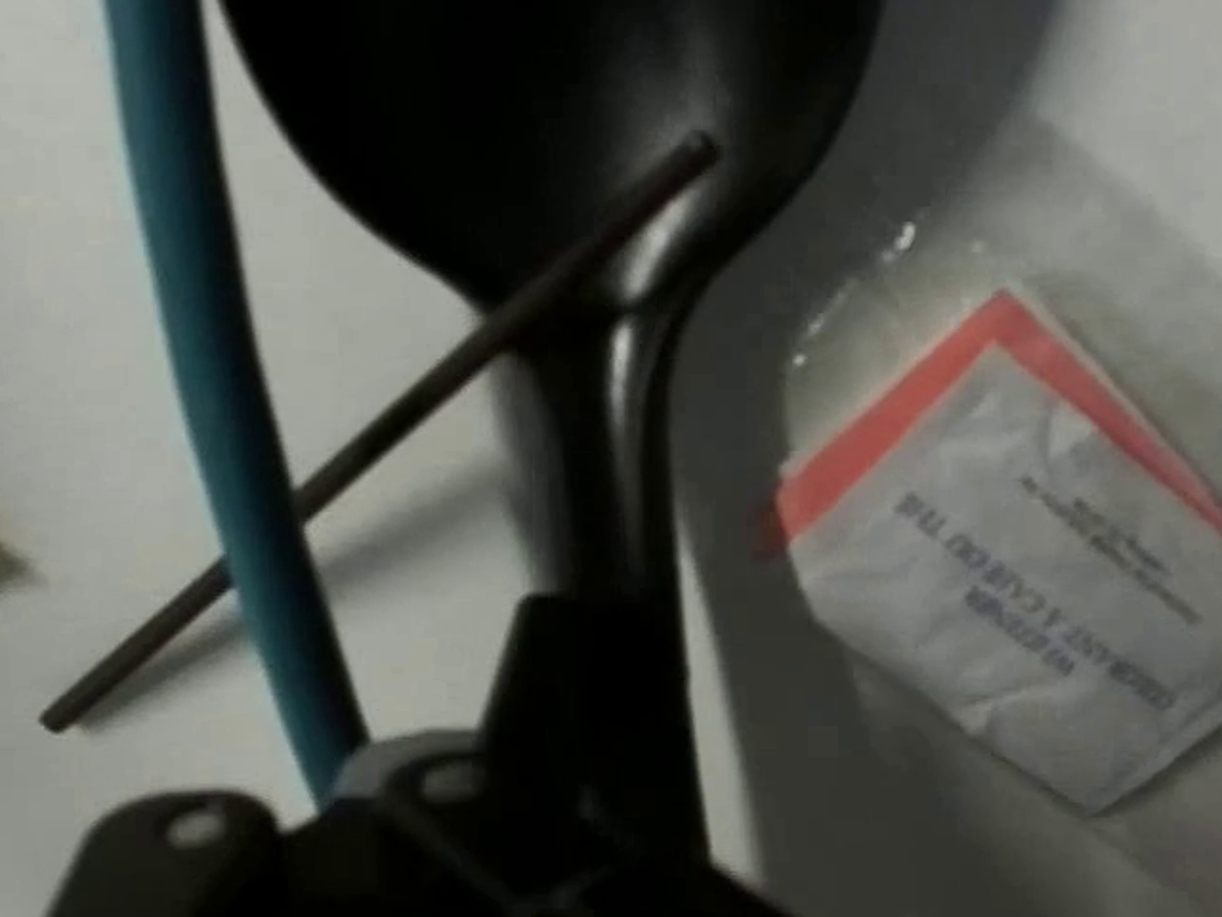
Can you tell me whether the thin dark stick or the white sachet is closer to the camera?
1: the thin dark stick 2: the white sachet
1
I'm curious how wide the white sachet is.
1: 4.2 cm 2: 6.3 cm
1
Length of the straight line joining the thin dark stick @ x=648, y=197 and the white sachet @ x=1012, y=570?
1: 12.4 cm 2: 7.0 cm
2
